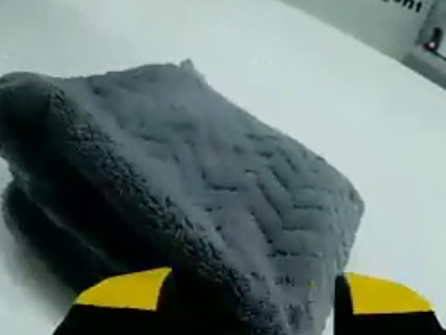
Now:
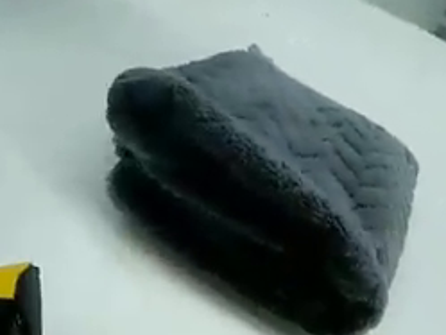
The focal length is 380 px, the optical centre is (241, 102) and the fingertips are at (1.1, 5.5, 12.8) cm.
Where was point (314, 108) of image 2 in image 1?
[243, 133]
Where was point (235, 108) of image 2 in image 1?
[146, 127]
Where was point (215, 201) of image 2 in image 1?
[98, 237]
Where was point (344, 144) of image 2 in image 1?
[271, 177]
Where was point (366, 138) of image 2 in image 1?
[299, 172]
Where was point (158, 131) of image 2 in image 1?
[35, 147]
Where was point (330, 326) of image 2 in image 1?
out of view
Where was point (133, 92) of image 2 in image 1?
[11, 99]
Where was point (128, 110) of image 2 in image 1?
[6, 120]
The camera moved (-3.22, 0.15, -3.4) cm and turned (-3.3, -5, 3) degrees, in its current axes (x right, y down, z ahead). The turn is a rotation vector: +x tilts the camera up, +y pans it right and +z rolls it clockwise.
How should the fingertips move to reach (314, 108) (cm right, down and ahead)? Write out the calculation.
In image 1: (243, 133)
Lens distortion: small
With the camera's turn undone = (243, 133) rotated by (3.3, 5, -3) degrees = (277, 110)
Shift in x = 277 - 314 = -37 px
Pixels from centre = 277 - 241 = 36 px
Depth = (focal length · move right - pixels from centre · move ahead) / shift = (380 · (-3.22) - 36 · (-3.4)) / (-37) = (-1223.6 - (-122.4)) / (-37) = -1101.2 / (-37) = 29.8 cm
Right of the camera = (x - centre x) · depth / focal length = (314 - 241) · 29.8 / 380 = 5.7 cm
Down from the camera = (y - centre y) · depth / focal length = (108 - 102) · 29.8 / 380 = 0.5 cm
Offset = (right, down, depth) - fingertips = (5.7, 0.5, 29.8) - (1.1, 5.5, 12.8) = (4.6, -5.0, 17.0) cm
Would the fingertips close on that exact spot? no
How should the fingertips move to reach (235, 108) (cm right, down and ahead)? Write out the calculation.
In image 1: (146, 127)
Lens distortion: small
With the camera's turn undone = (146, 127) rotated by (3.3, 5, -3) degrees = (182, 109)
Shift in x = 182 - 235 = -53 px
Pixels from centre = 182 - 241 = -59 px
Depth = (focal length · move right - pixels from centre · move ahead) / shift = (380 · (-3.22) - (-59) · (-3.4)) / (-53) = (-1223.6 - 200.6) / (-53) = -1424.2 / (-53) = 26.9 cm
Right of the camera = (x - centre x) · depth / focal length = (235 - 241) · 26.9 / 380 = -0.4 cm
Down from the camera = (y - centre y) · depth / focal length = (108 - 102) · 26.9 / 380 = 0.4 cm
Offset = (right, down, depth) - fingertips = (-0.4, 0.4, 26.9) - (1.1, 5.5, 12.8) = (-1.5, -5.1, 14.1) cm
Would the fingertips close on that exact spot? no
